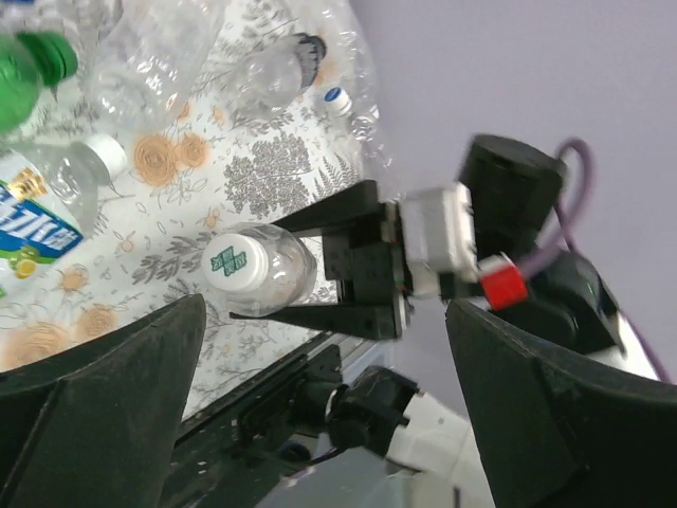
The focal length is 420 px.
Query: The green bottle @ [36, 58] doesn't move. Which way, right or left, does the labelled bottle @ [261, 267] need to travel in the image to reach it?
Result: left
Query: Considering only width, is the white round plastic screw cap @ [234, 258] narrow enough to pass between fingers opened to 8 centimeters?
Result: yes
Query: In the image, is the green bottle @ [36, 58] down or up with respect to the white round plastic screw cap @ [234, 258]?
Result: up
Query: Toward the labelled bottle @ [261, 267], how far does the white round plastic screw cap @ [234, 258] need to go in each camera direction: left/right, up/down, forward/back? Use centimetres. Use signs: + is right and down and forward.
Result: 1.3, 0.4, 0.5
